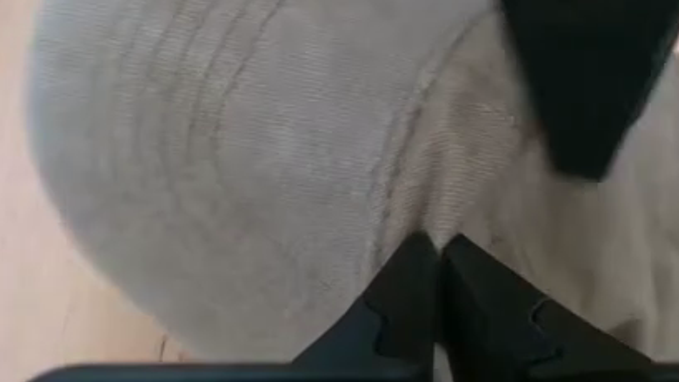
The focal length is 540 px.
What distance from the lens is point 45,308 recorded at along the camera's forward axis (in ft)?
0.641

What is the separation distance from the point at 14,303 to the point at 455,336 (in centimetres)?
16.8

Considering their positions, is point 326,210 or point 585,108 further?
point 326,210

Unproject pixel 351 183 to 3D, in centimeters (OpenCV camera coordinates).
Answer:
(0.3, -0.2, 11.0)

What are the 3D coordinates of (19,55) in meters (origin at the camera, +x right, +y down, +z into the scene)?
(-0.124, -0.053, 0.217)

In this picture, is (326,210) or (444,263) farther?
(326,210)

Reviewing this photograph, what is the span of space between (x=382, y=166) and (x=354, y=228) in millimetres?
14

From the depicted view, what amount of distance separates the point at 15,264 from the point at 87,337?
0.036 m

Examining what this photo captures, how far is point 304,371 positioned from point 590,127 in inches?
3.09

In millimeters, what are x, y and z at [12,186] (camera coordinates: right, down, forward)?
(-117, -2, 204)

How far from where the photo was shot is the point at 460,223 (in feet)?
0.360

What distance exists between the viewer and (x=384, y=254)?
4.28 inches

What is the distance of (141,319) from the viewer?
200mm

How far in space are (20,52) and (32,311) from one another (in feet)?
0.327

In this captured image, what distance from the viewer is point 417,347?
6.4 cm

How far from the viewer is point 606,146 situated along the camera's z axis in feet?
0.313

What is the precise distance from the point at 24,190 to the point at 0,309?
4.2 cm

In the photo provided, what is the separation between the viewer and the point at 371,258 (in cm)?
11.0

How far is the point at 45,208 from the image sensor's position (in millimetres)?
204

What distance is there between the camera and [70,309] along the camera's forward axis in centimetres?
19.7
